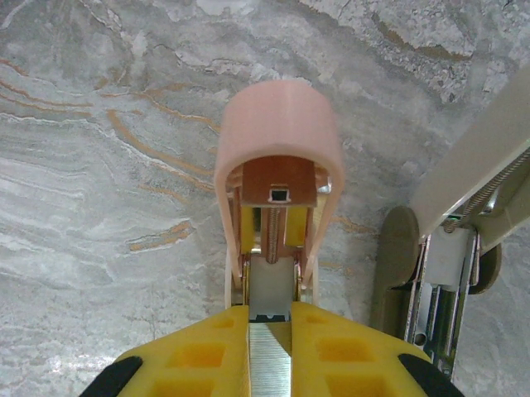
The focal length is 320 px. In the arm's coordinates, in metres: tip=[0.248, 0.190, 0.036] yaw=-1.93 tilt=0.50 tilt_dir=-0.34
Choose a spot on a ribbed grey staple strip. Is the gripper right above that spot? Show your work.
Ribbed grey staple strip: pixel (271, 373)
Going straight down, the gripper lands at: (269, 320)
Offset right in the image ~ 0.000 m
Offset up in the image ~ -0.015 m
Image right, in the arm's axes = (cos(yaw), sin(yaw)) = (cos(-1.93), sin(-1.93)) = (-0.352, -0.936)
Image up, in the arm's axes = (-sin(yaw), cos(yaw)) = (0.936, -0.352)
Move = offset right * image right + offset up * image up = 0.000 * (-0.352, -0.936) + (-0.015) * (0.936, -0.352) = (-0.014, 0.005) m
Target = tip + move = (0.248, 0.190) + (-0.014, 0.005) = (0.234, 0.195) m
Length of the move = sqrt((-0.014)**2 + 0.005**2) = 0.015 m
Lined up (within 0.02 m)? 0.015 < 0.02, so yes
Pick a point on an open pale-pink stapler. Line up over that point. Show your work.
Open pale-pink stapler: pixel (279, 133)
Going straight down, the gripper lands at: (269, 320)
Offset right in the image ~ 0.003 m
Offset up in the image ~ 0.043 m
Image right, in the arm's axes = (cos(yaw), sin(yaw)) = (cos(-1.93), sin(-1.93)) = (-0.352, -0.936)
Image up, in the arm's axes = (-sin(yaw), cos(yaw)) = (0.936, -0.352)
Move = offset right * image right + offset up * image up = 0.003 * (-0.352, -0.936) + 0.043 * (0.936, -0.352) = (0.039, -0.018) m
Target = tip + move = (0.248, 0.190) + (0.039, -0.018) = (0.287, 0.172) m
Length of the move = sqrt(0.039**2 + (-0.018)**2) = 0.043 m
Lined up to begin with (within 0.02 m)? 0.043 >= 0.02, so no
